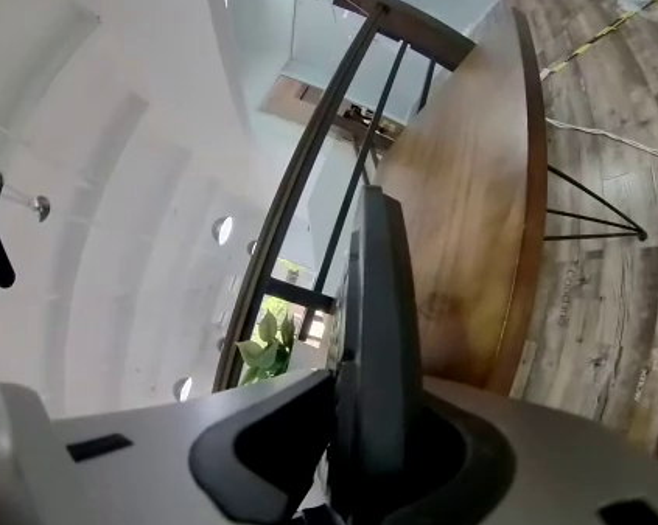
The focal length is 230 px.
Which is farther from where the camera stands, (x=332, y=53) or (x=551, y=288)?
(x=332, y=53)

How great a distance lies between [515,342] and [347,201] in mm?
761

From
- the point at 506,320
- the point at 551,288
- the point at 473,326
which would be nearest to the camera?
the point at 506,320

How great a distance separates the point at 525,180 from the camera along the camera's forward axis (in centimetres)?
14.0

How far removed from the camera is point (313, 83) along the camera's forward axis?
337.7cm

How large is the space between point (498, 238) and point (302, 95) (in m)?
4.393

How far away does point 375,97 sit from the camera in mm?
3402

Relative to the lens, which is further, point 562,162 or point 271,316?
point 562,162

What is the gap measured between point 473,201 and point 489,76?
7.67 inches

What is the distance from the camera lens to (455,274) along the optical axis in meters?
0.200

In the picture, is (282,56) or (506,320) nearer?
(506,320)

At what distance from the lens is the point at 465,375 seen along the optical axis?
14.4cm

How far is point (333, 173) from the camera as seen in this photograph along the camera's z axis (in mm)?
2538

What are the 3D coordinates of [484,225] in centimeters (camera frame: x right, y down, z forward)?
(13.3, -3.2, 17.7)

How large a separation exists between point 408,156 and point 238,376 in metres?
0.816

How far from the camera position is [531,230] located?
13.3 centimetres

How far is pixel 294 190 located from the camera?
78.4cm

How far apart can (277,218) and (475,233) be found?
657 millimetres

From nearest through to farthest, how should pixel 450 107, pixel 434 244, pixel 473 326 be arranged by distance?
pixel 473 326
pixel 434 244
pixel 450 107

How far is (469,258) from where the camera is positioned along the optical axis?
0.611ft

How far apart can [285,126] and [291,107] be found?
44.6 cm

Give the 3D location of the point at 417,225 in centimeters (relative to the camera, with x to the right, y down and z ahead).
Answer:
(12.5, -5.2, 31.8)

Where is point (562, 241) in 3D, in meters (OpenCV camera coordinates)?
(0.870, -0.076, 0.647)
